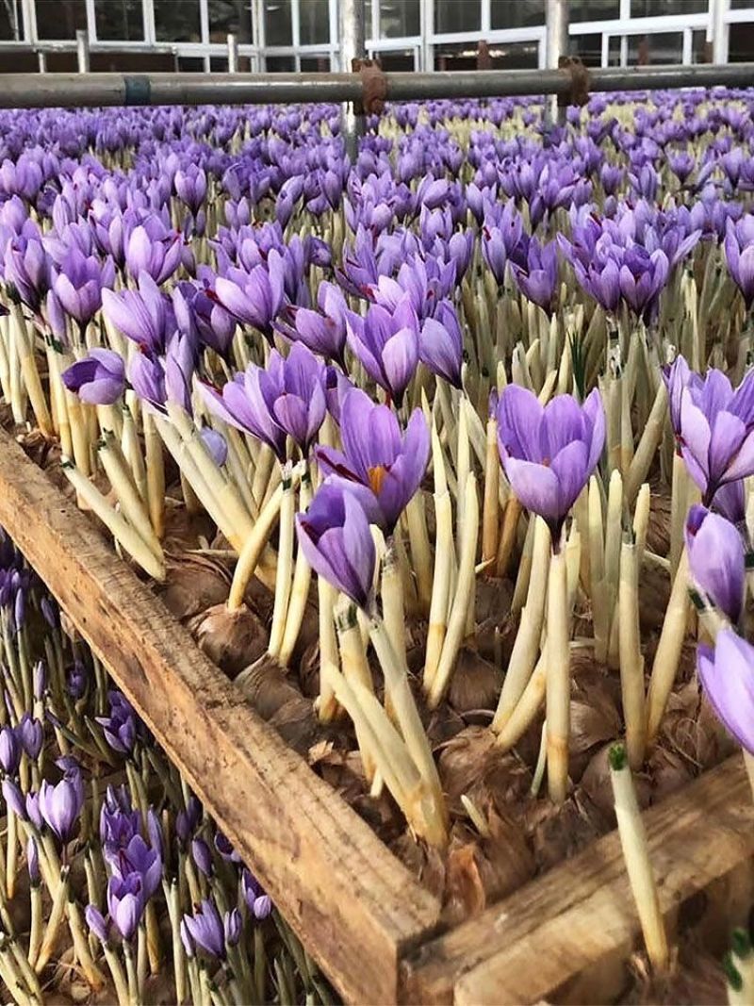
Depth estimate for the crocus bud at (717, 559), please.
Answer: Depth: 418 millimetres.
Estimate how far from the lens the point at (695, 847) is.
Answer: The camera is 445 millimetres from the point at (695, 847).
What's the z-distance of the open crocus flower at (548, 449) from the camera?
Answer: About 464 millimetres.
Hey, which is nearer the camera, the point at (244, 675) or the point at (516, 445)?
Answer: It's the point at (516, 445).
